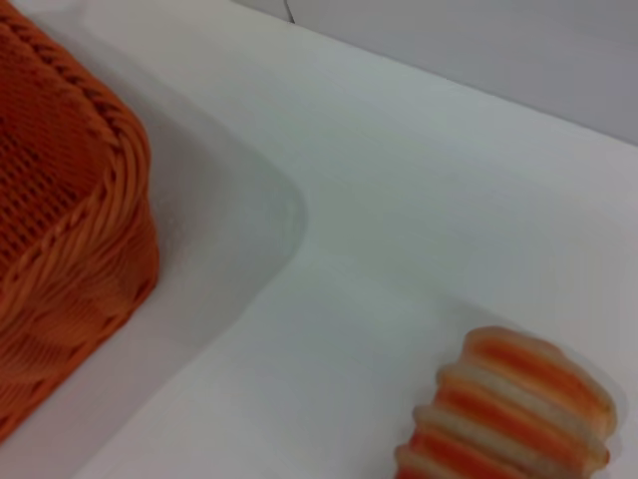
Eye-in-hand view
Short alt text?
Woven container and striped object on white surface
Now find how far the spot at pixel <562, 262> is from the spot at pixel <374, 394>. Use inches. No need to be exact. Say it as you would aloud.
Four inches
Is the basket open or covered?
The basket is open at the top.
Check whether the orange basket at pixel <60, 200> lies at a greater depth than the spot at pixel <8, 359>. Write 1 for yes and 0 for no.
1
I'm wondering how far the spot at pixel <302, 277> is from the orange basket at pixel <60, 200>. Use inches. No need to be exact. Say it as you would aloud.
Six inches
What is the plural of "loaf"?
Loaves
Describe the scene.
A woven orange basket stands at the left of a plain white surface, casting a soft shadow. At the lower right is a ridged object with reddish-orange and cream stripes, partly cut off by the frame. A pale grey area runs along the top.
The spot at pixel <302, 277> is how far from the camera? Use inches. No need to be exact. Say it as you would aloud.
Eleven inches
